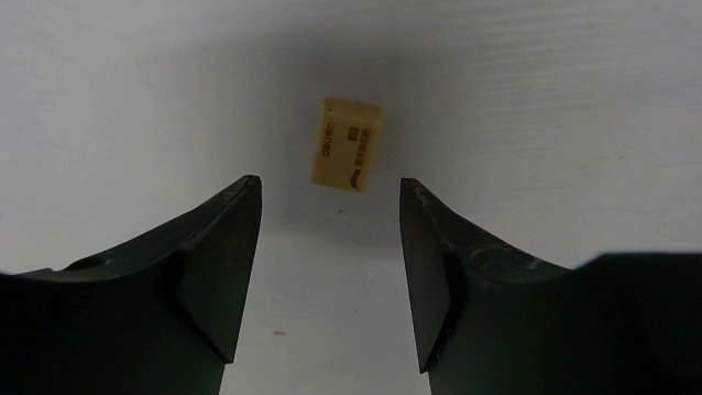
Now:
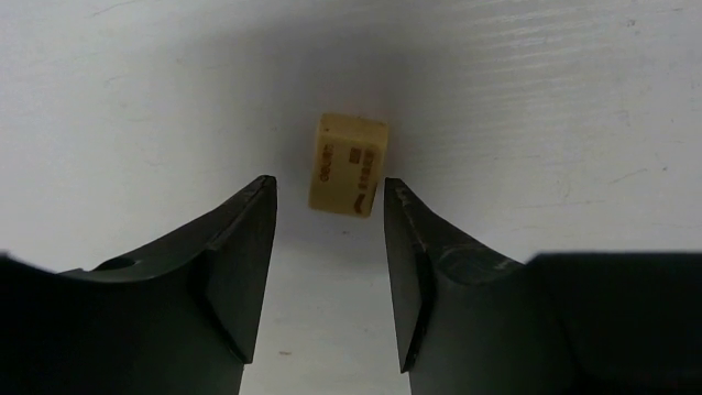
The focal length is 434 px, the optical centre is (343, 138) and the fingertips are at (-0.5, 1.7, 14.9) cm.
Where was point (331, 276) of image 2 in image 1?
[327, 255]
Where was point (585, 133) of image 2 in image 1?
[554, 122]
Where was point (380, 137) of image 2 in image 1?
[376, 118]
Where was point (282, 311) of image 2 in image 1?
[276, 291]
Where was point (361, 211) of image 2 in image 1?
[357, 186]
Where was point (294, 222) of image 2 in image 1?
[293, 201]
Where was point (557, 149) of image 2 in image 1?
[530, 136]
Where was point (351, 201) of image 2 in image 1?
[348, 176]
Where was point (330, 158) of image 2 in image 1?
[331, 136]
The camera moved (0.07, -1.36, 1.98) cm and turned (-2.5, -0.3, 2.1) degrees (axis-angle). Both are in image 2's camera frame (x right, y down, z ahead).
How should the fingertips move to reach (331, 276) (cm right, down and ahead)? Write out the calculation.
Same point in image 1: (327, 255)
Lens distortion: small
Without the rotation = (327, 255) rotated by (2.5, 0.3, -2.1) degrees = (333, 235)
Shift in y = 235 - 276 = -41 px
Pixels from centre = 235 - 138 = 97 px
Depth = (focal length * move down - pixels from centre * move ahead) / shift = (434 * (-1.36) - 97 * 1.98) / (-41) = (-590.24 - 192.06) / (-41) = -782.3 / (-41) = 19.1 cm
Right of the camera = (x - centre x) * depth / focal length = (331 - 343) * 19.1 / 434 = -0.5 cm
Down from the camera = (y - centre y) * depth / focal length = (276 - 138) * 19.1 / 434 = 6.1 cm
From the fingertips = (right, down, depth) - fingertips = (-0.5, 6.1, 19.1) - (-0.5, 1.7, 14.9) = (0.0, 4.4, 4.2) cm
Between the fingers? no
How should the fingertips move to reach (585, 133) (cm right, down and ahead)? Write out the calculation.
Same point in image 1: (554, 122)
Lens distortion: small
Without the rotation = (554, 122) rotated by (2.5, 0.3, -2.1) degrees = (556, 95)
Shift in y = 95 - 133 = -38 px
Pixels from centre = 95 - 138 = -43 px
Depth = (focal length * move down - pixels from centre * move ahead) / shift = (434 * (-1.36) - (-43) * 1.98) / (-38) = (-590.24 - (-85.14)) / (-38) = -505.1 / (-38) = 13.3 cm
Right of the camera = (x - centre x) * depth / focal length = (585 - 343) * 13.3 / 434 = 7.4 cm
Down from the camera = (y - centre y) * depth / focal length = (133 - 138) * 13.3 / 434 = -0.2 cm
From the fingertips = (right, down, depth) - fingertips = (7.4, -0.2, 13.3) - (-0.5, 1.7, 14.9) = (7.9, -1.9, -1.6) cm
Between the fingers? no
